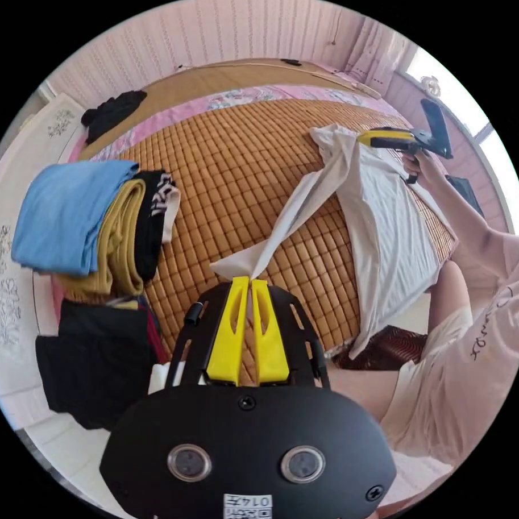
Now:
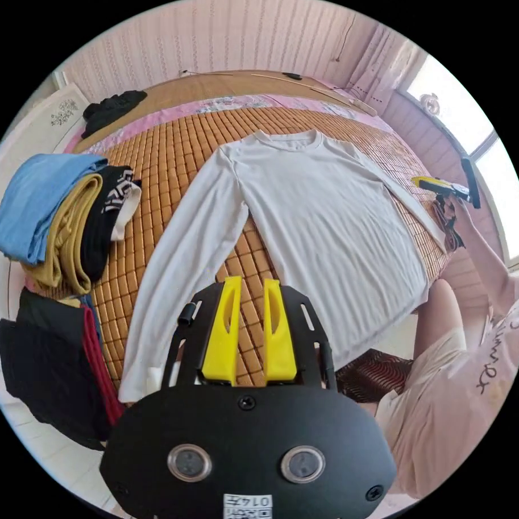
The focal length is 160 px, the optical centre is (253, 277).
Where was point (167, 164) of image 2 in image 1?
[197, 164]
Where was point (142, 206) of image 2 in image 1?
[182, 207]
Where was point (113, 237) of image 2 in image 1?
[163, 239]
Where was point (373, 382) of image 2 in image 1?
[394, 355]
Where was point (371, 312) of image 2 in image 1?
[391, 291]
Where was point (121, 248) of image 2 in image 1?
[168, 248]
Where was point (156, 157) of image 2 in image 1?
[182, 157]
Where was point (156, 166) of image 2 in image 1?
[185, 166]
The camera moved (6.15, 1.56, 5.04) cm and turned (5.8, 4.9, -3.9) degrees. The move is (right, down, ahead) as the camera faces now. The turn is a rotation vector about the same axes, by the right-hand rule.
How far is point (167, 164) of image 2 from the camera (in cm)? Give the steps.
In image 1: (197, 164)
Lens distortion: too large to triangulate
Depth by eye ≈ 31.5 cm
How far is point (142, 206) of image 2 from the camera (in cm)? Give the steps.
In image 1: (182, 207)
Lens distortion: too large to triangulate
Depth by eye ≈ 28.6 cm
